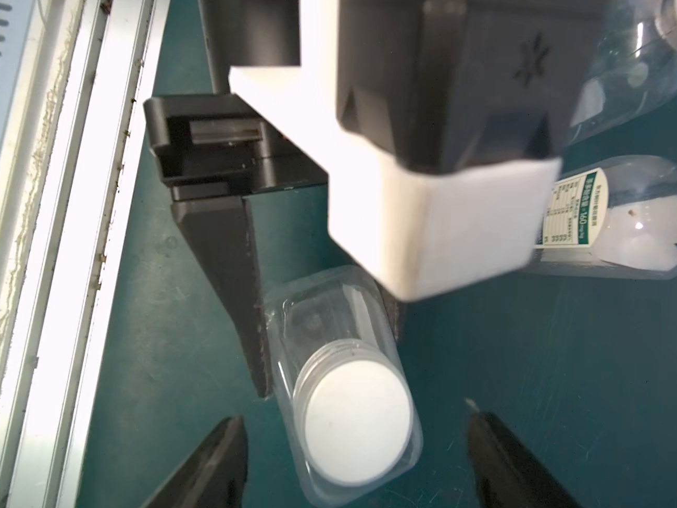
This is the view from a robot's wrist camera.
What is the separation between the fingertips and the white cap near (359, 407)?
~1.8 centimeters
